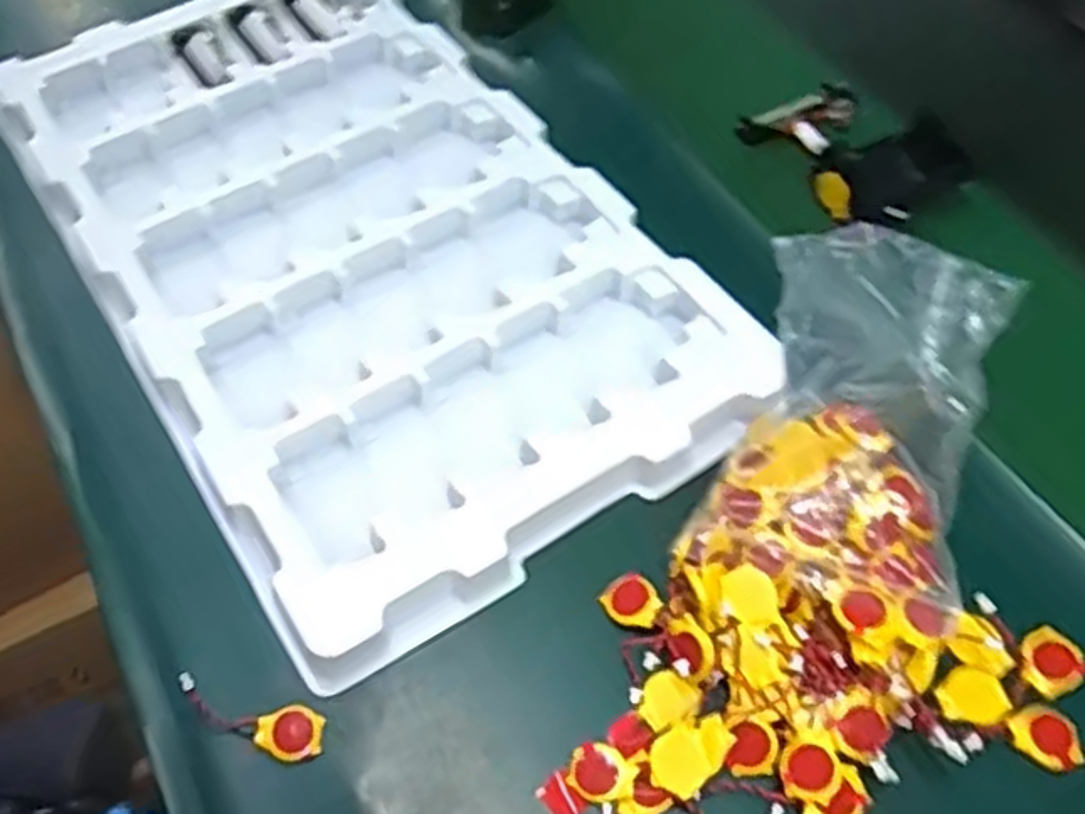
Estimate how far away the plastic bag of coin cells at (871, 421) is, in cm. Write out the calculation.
Edges: (877, 227), (791, 630)
Actual span: about 16.0 cm
Span in the image = sqrt((877 - 791)^2 + (630 - 227)^2) = 412 px
Focal length: about 980 px
Depth = focal length * actual span / span in the image = 980 * 16.0 / 412 = 38.1 cm
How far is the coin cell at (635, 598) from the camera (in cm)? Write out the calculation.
Edges: (611, 582), (655, 626)
Actual span: about 2.4 cm
Span in the image = sqrt((655 - 611)^2 + (626 - 582)^2) = 62 px
Depth = focal length * actual span / span in the image = 980 * 2.4 / 62 = 37.9 cm
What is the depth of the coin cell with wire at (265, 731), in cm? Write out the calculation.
Edges: (177, 683), (326, 723)
Actual span: about 5.8 cm
Span in the image = sqrt((326 - 177)^2 + (723 - 683)^2) = 154 px
Depth = focal length * actual span / span in the image = 980 * 5.8 / 154 = 36.9 cm
